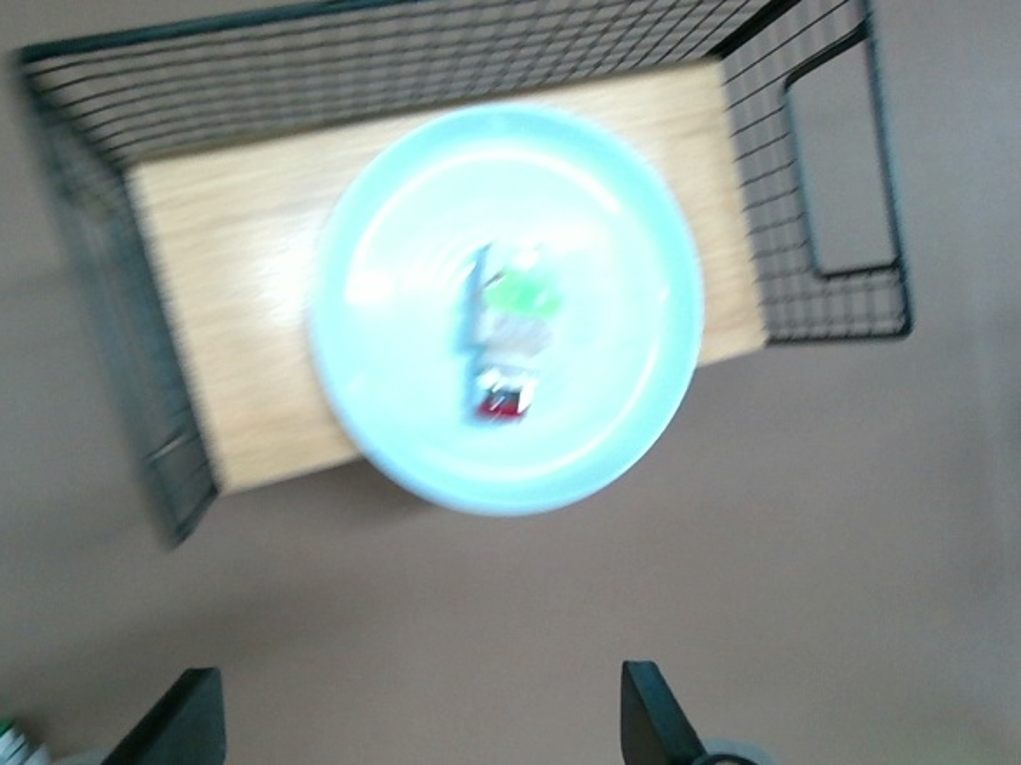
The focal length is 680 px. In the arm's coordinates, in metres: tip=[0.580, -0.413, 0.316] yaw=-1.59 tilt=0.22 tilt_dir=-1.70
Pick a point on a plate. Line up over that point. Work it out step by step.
Plate: pixel (493, 172)
Spot straight below the gripper: (353, 463)
Gap right in the image: about 0.060 m
Gap up in the image: about 0.161 m
Image right, in the arm's axes = (cos(yaw), sin(yaw)) = (cos(-1.59), sin(-1.59)) = (-0.019, -1.000)
Image up, in the arm's axes = (-sin(yaw), cos(yaw)) = (1.000, -0.019)
Move = gap right * image right + gap up * image up = 0.060 * (-0.019, -1.000) + 0.161 * (1.000, -0.019) = (0.160, -0.063) m
Target = tip + move = (0.580, -0.413) + (0.160, -0.063) = (0.740, -0.476) m
Distance to move = sqrt(0.160^2 + (-0.063)^2) = 0.172 m
Lined up before moving (within 0.02 m)? 0.172 >= 0.02, so no
